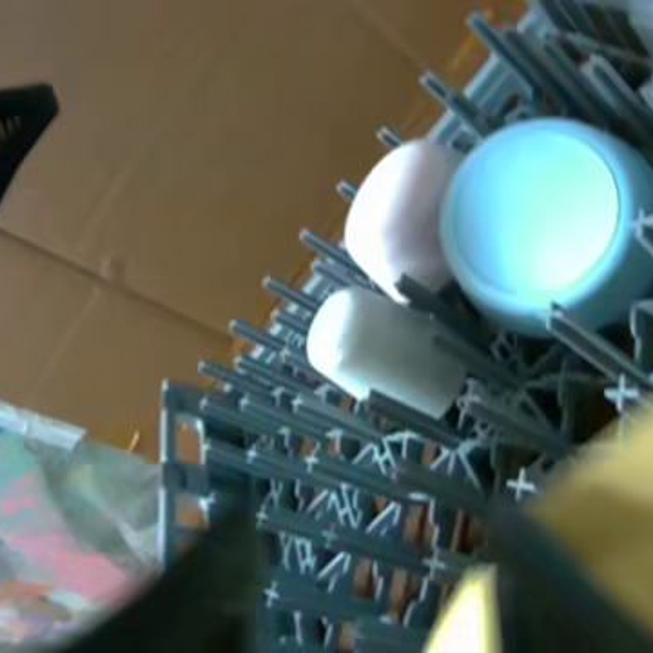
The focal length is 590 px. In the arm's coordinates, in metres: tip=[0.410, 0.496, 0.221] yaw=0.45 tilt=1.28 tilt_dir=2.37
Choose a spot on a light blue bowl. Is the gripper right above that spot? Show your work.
Light blue bowl: at (550, 189)
Where the gripper would land: right of the image
Gap right in the image ≈ -0.004 m
Gap up in the image ≈ 0.199 m
Image right, in the arm's axes = (cos(yaw), sin(yaw)) = (cos(0.45), sin(0.45)) = (0.900, 0.435)
Image up, in the arm's axes = (-sin(yaw), cos(yaw)) = (-0.435, 0.900)
Move = gap right * image right + gap up * image up = -0.004 * (0.900, 0.435) + 0.199 * (-0.435, 0.900) = (-0.090, 0.177) m
New position = tip + move = (0.410, 0.496) + (-0.090, 0.177) = (0.320, 0.673) m
Distance to move = sqrt((-0.090)^2 + 0.177^2) = 0.199 m
Lined up (within 0.02 m)? 0.199 >= 0.02, so no
